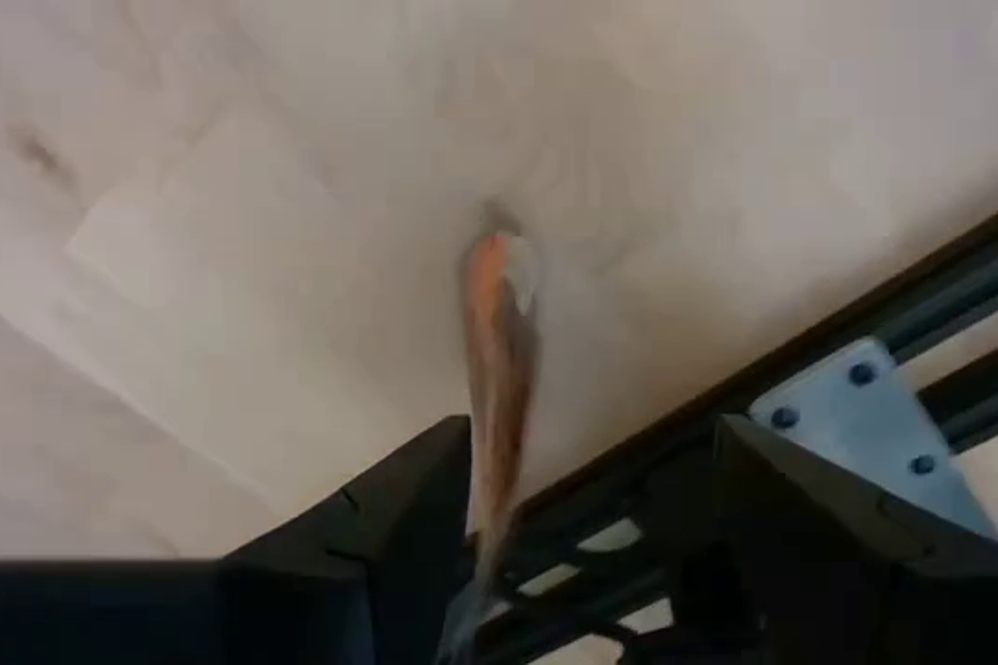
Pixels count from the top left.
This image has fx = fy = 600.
the packet at (x=496, y=370) horizontal offset from tool tip ... 1 inch left
gripper approach offset of the packet at (x=496, y=370) ... 4 inches
the metal bracket at (x=851, y=435) forward distance from tips along the approach axis ... 4 inches
